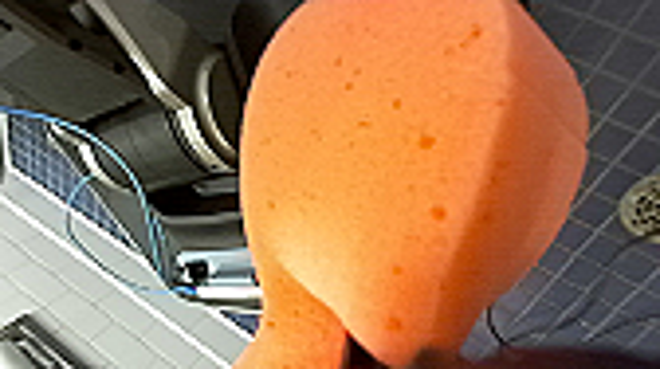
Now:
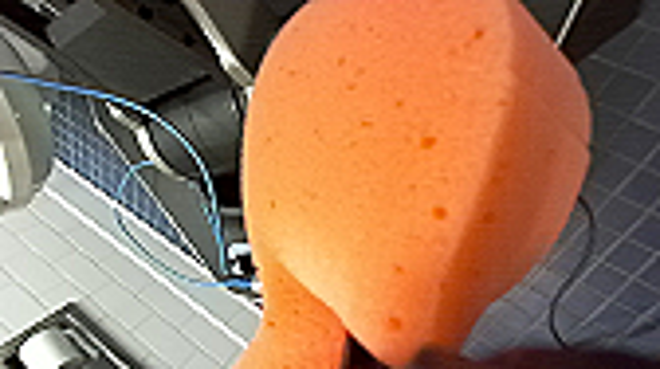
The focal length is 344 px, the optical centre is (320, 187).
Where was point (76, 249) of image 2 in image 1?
[34, 260]
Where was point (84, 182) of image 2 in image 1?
[41, 190]
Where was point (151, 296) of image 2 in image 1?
[110, 305]
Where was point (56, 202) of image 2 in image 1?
[14, 213]
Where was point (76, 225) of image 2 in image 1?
[35, 237]
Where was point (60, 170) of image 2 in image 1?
[17, 178]
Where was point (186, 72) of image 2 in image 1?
[119, 95]
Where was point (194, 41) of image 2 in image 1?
[124, 68]
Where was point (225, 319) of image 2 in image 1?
[187, 328]
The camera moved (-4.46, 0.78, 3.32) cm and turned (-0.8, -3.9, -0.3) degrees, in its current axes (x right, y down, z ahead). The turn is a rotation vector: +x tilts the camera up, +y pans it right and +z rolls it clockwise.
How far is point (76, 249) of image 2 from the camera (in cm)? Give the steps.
Match in image 1: (34, 260)
Lens distortion: small
With the camera's turn undone = (34, 260) rotated by (0.8, 3.9, 0.3) degrees = (72, 250)
Disparity in x = 72 − 76 = -4 px, too small to triangulate
Estimated depth ≈ 103.8 cm
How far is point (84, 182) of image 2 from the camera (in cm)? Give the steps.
Match in image 1: (41, 190)
Lens distortion: small
With the camera's turn undone = (41, 190) rotated by (0.8, 3.9, 0.3) degrees = (78, 184)
Disparity in x = 78 − 84 = -6 px, too small to triangulate
Estimated depth ≈ 119.4 cm
